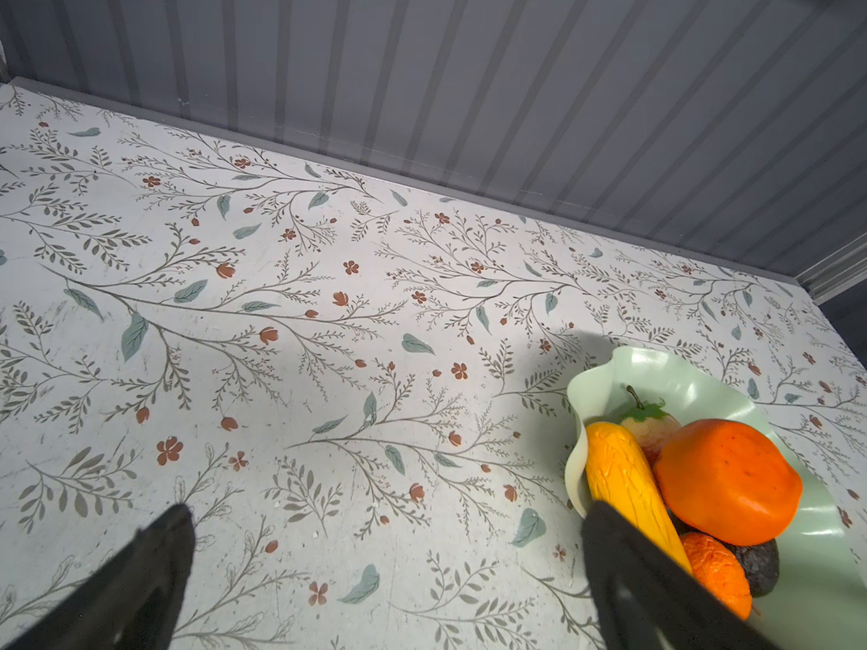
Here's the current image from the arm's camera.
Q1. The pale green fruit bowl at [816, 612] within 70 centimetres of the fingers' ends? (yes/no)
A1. yes

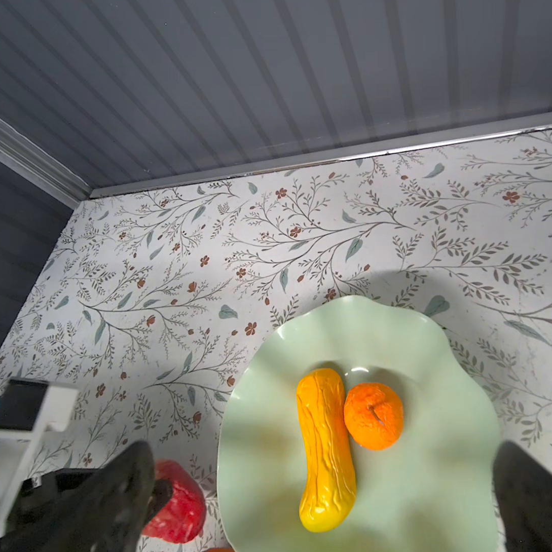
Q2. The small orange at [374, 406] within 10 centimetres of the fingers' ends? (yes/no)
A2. no

